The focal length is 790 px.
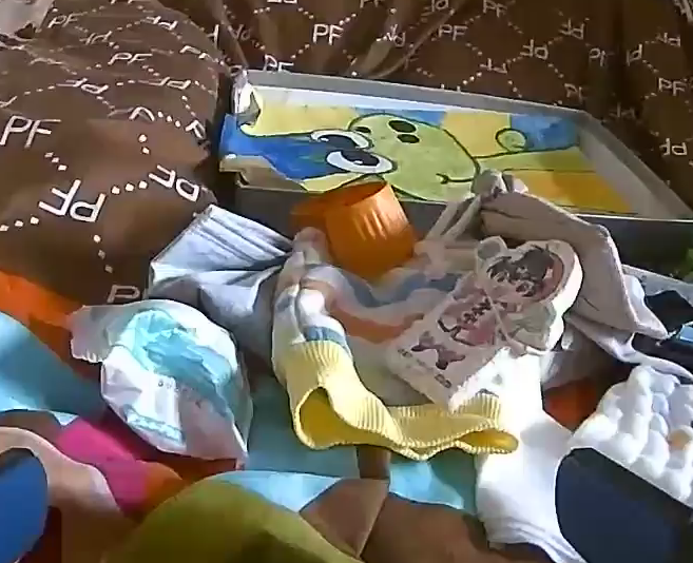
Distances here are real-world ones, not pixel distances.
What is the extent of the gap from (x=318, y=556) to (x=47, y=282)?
22.7 centimetres

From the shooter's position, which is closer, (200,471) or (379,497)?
(379,497)

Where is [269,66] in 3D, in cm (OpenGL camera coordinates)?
(-8.0, 22.5, -80.8)

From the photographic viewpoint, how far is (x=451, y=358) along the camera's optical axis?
0.34m

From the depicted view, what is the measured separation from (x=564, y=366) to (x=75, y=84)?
1.279ft

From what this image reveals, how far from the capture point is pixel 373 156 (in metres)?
0.68

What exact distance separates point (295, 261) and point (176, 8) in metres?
0.57

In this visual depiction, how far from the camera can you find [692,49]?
3.024 feet

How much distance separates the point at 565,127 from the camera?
780 millimetres

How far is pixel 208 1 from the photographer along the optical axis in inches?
33.07

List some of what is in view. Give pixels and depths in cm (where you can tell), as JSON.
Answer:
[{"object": "grey tray", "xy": [662, 215]}, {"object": "yellow-cuffed striped sock", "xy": [378, 373]}, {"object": "orange cup", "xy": [367, 226], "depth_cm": 41.3}, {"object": "light blue patterned cloth", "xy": [167, 373], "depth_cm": 31.3}]

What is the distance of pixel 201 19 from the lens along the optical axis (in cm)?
81.9

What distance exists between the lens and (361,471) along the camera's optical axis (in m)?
0.30

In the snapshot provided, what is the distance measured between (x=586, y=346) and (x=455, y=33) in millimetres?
546

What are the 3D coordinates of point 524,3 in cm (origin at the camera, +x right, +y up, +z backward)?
(22.1, 33.8, -91.1)

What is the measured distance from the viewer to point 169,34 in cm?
71.3

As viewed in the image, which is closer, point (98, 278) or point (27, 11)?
point (98, 278)

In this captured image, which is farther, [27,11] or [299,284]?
[27,11]
